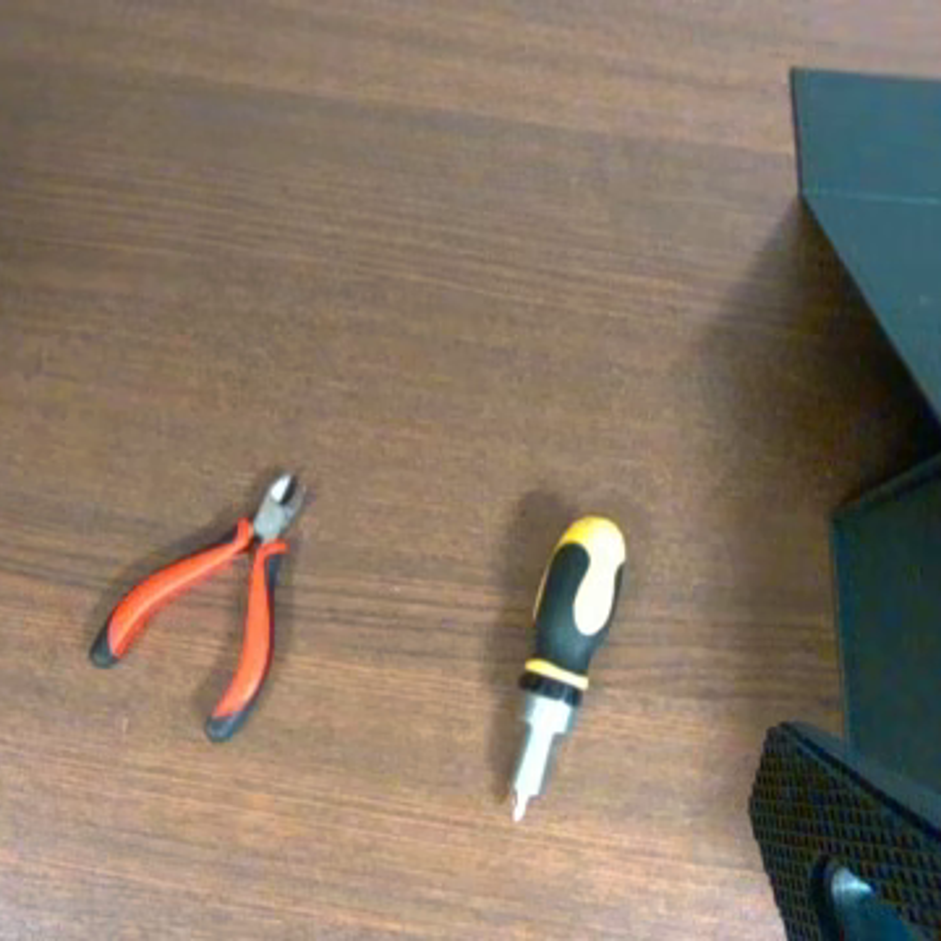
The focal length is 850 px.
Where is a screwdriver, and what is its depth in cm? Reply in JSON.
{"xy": [586, 560], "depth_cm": 33.0}
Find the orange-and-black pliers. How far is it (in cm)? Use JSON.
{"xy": [257, 534], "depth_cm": 35.2}
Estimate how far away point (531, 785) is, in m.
0.323
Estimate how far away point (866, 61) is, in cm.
44.7
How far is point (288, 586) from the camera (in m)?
0.355
